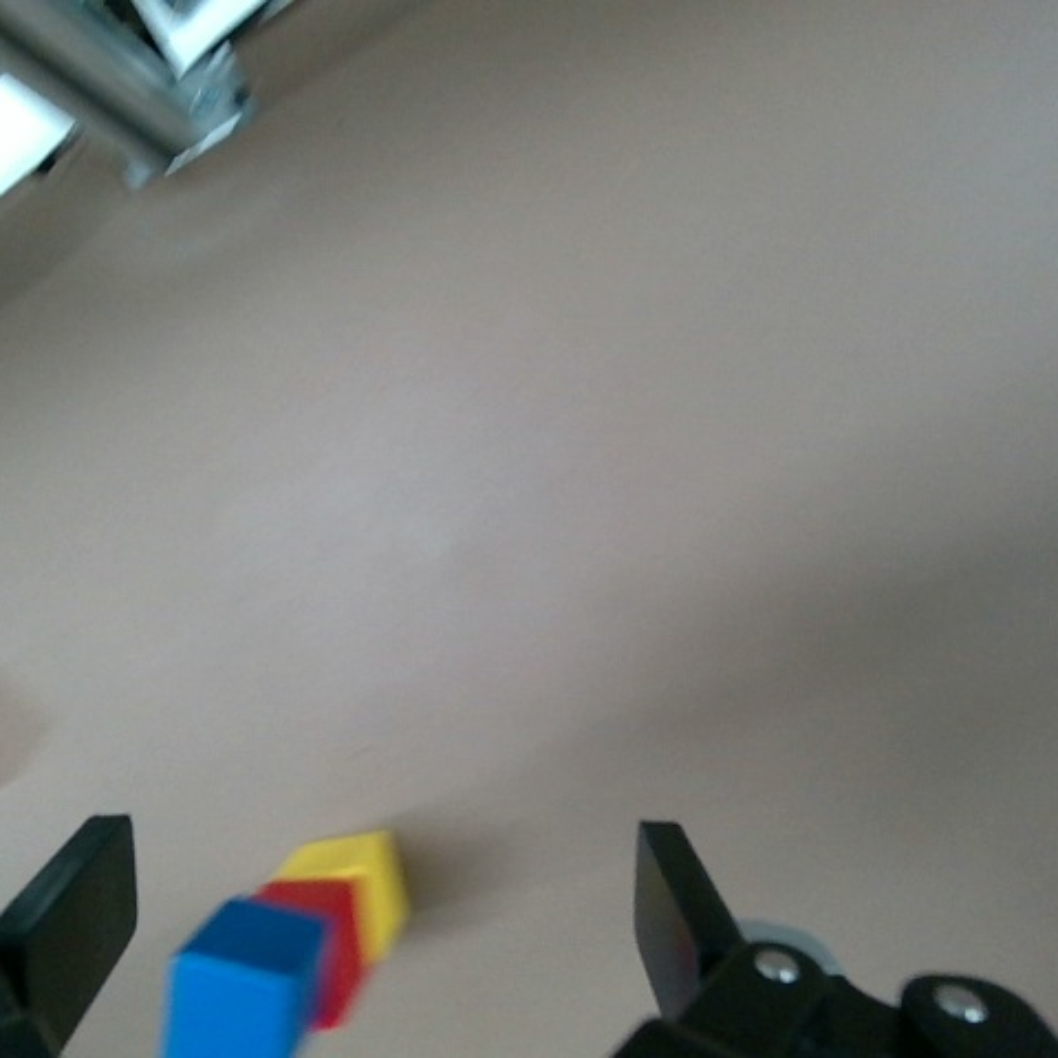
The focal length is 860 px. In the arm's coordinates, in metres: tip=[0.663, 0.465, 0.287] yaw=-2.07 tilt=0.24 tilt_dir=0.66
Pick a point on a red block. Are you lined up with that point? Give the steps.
Red block: at (342, 957)
Going straight down, the gripper lands at: (547, 636)
Gap right in the image ≈ -0.081 m
Gap up in the image ≈ -0.131 m
Image right, in the arm's axes = (cos(yaw), sin(yaw)) = (cos(-2.07), sin(-2.07)) = (-0.479, -0.878)
Image up, in the arm's axes = (-sin(yaw), cos(yaw)) = (0.878, -0.479)
Move = gap right × image right + gap up × image up = -0.081 × (-0.479, -0.878) + (-0.131) × (0.878, -0.479) = (-0.076, 0.134) m
New position = tip + move = (0.663, 0.465) + (-0.076, 0.134) = (0.587, 0.599) m
Length of the move = √((-0.076)² + 0.134²) = 0.154 m
Lined up (within 0.02 m)? 0.154 ≥ 0.02, so no
